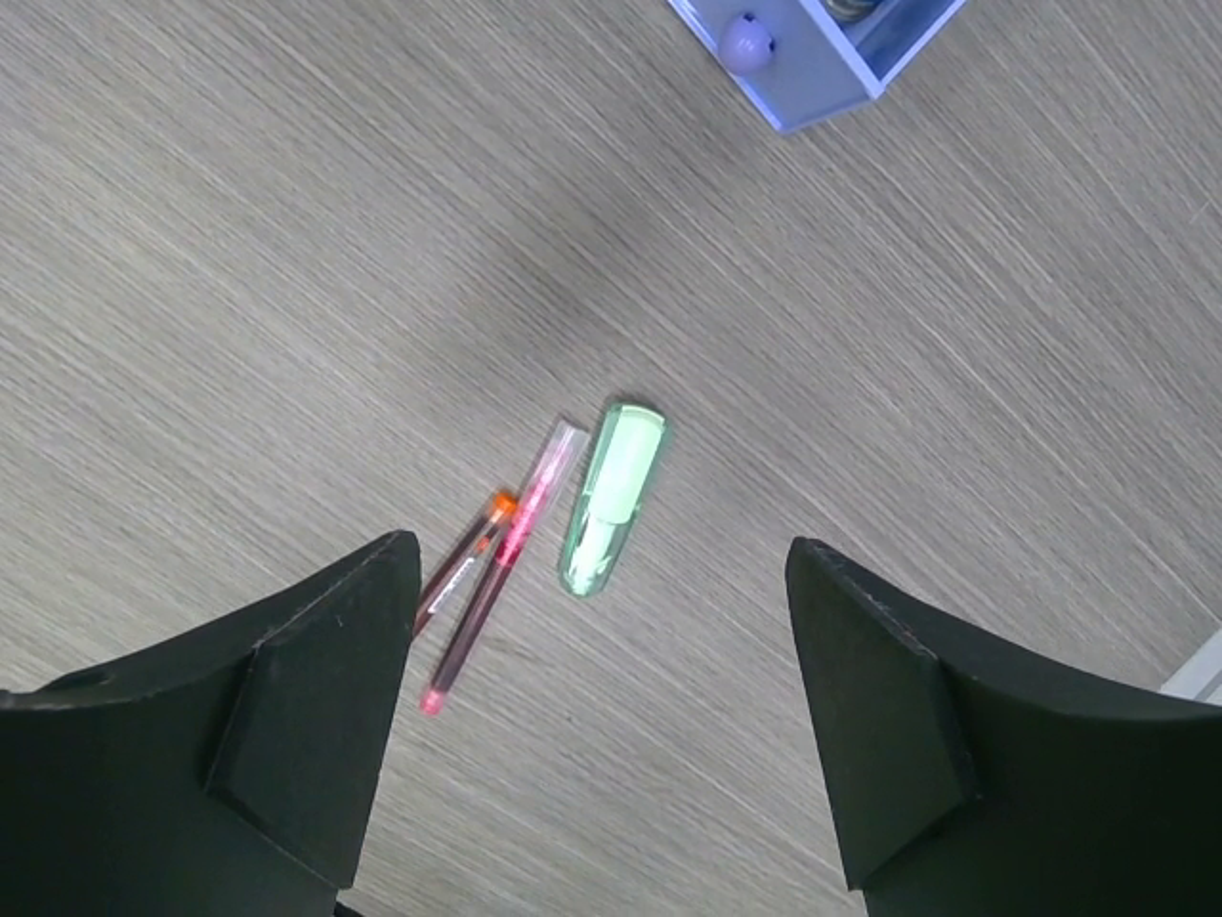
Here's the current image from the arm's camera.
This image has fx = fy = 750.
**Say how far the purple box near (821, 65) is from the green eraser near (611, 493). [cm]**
17 centimeters

